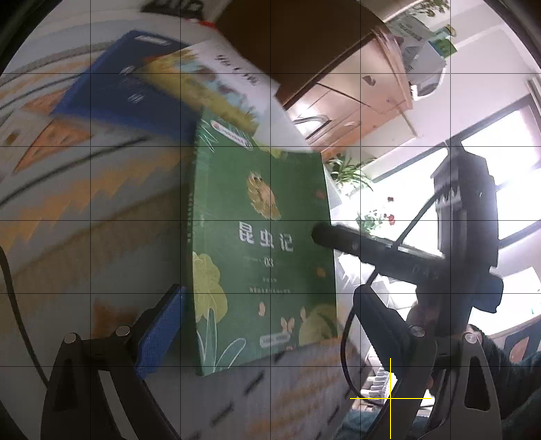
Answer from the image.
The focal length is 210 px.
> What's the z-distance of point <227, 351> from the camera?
About 11.9 cm
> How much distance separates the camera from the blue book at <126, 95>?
About 14.9 cm
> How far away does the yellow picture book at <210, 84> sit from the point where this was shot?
About 22.2 cm
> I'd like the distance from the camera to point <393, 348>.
About 5.9 cm
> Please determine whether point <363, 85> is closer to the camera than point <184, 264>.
Nope
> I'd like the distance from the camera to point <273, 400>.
About 13.6 cm
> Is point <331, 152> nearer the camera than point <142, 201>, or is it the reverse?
Point <142, 201>
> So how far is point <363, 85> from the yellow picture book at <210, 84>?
About 38.9 cm
